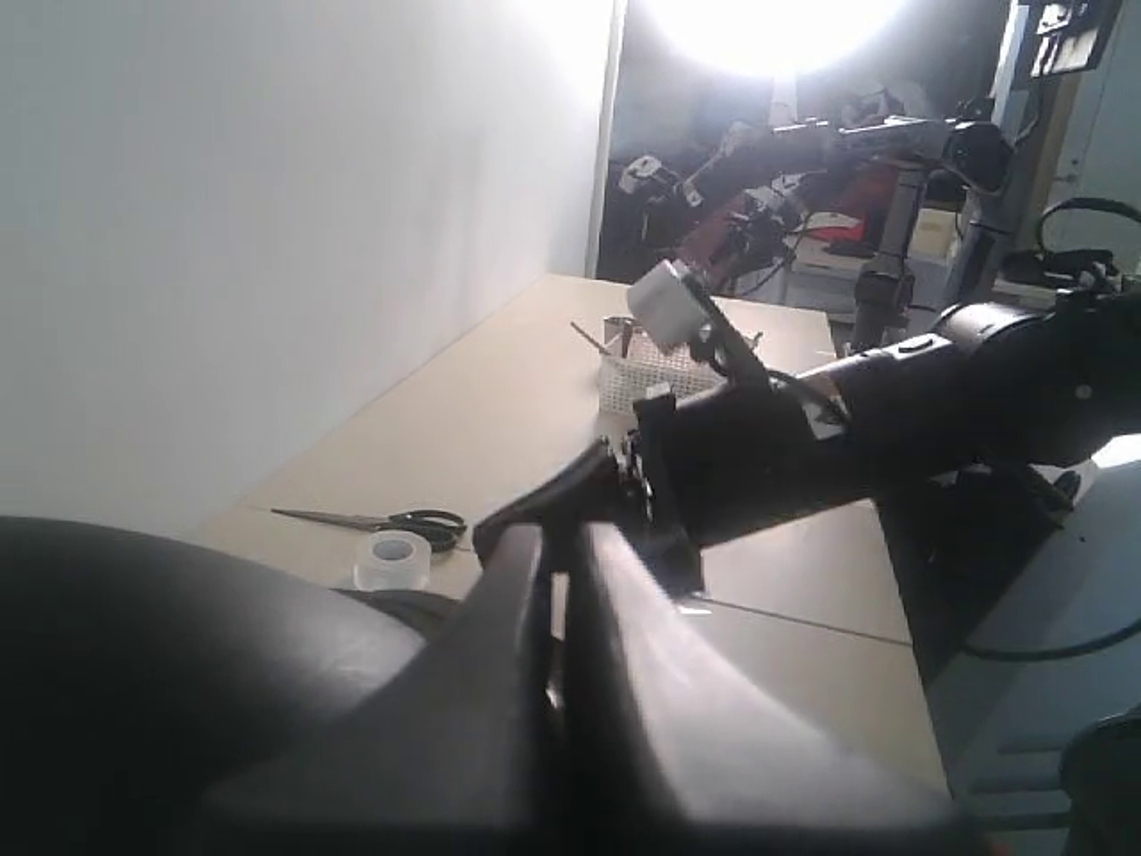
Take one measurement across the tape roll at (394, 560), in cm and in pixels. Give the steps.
True span ≈ 6.2 cm
Opposite edges: (357, 561), (430, 561)
Span in pixels = 430 − 357 = 73 px
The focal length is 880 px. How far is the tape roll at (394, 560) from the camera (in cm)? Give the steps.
Distance = focal length × true span ÷ span in pixels = 880 × 6.2 ÷ 73 = 74.7 cm
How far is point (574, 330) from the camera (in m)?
1.507
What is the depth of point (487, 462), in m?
1.027
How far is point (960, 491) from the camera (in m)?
1.095
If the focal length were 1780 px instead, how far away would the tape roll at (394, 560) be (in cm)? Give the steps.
Distance = focal length × true span ÷ span in pixels = 1780 × 6.2 ÷ 73 = 151.2 cm
